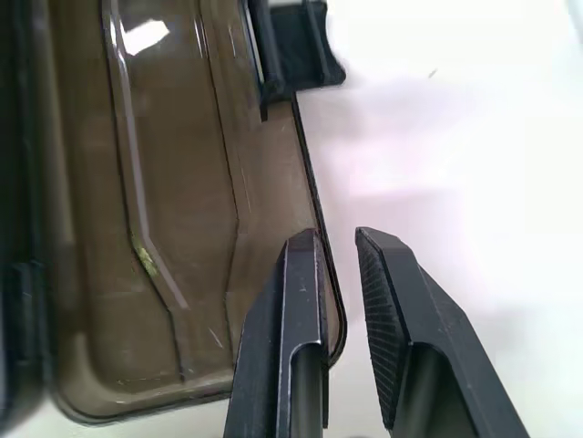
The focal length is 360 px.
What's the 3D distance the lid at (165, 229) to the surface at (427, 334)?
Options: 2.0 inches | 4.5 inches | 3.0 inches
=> 3.0 inches
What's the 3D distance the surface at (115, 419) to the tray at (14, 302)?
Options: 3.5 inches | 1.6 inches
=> 1.6 inches
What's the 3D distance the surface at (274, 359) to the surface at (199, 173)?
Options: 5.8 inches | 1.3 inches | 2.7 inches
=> 2.7 inches
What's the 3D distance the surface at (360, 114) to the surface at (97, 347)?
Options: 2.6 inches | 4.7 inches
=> 4.7 inches
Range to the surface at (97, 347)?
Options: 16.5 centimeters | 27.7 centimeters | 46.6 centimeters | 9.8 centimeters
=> 9.8 centimeters
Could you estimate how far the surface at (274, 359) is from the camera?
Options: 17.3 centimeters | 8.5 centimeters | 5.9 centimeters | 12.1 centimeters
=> 5.9 centimeters
